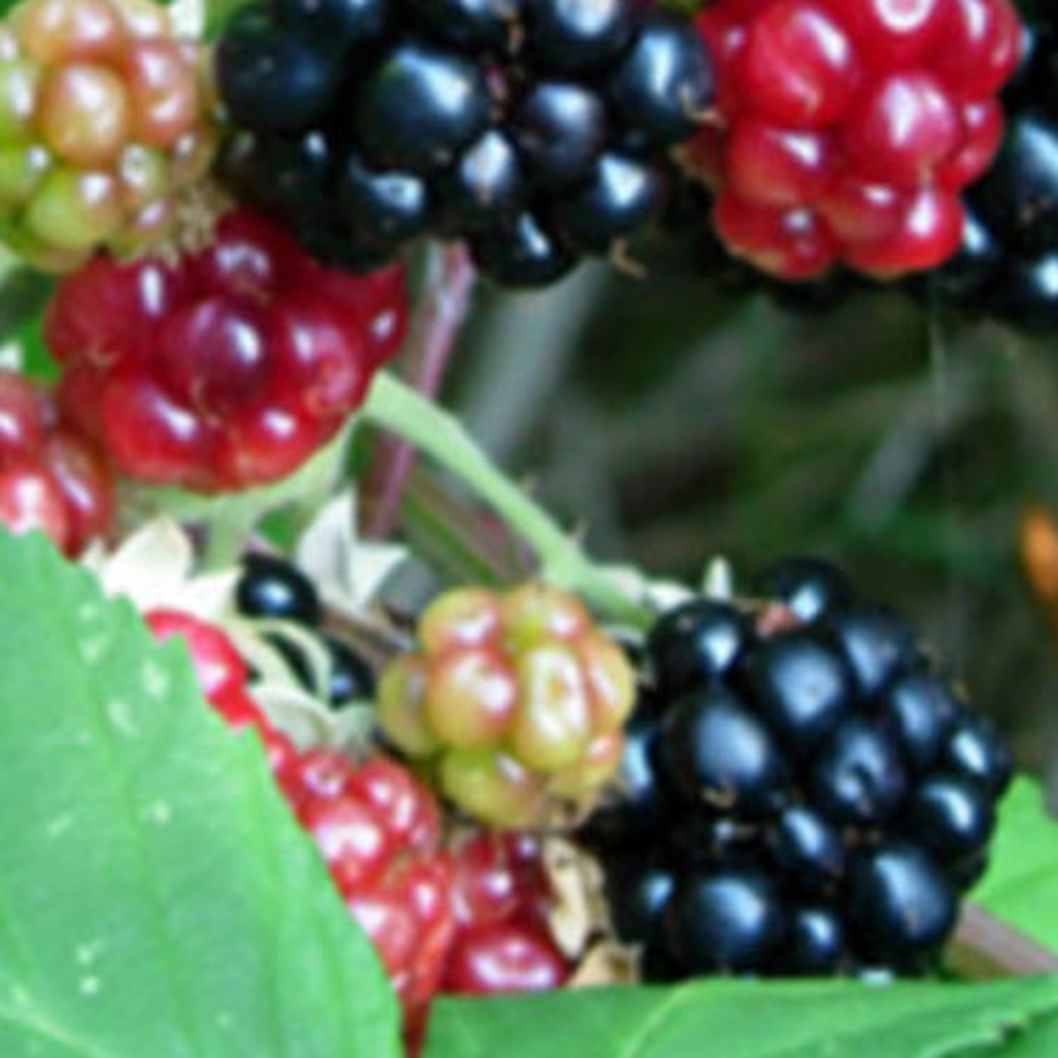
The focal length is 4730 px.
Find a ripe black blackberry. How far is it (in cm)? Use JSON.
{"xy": [456, 65], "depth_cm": 19.7}
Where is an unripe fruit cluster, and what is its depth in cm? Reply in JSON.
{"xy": [82, 127], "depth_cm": 20.0}
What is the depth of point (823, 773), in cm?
20.8
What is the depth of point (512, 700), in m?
0.202
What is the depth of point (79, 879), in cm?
18.9
